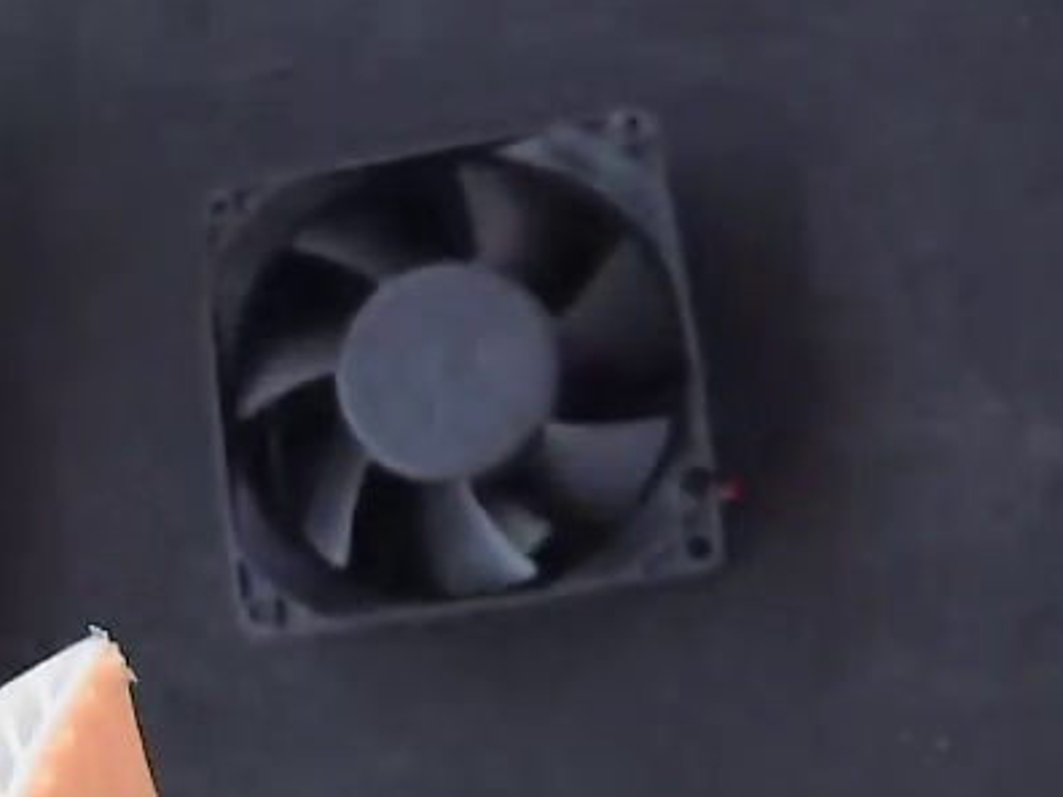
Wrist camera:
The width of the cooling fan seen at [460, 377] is 9.2 centimetres.
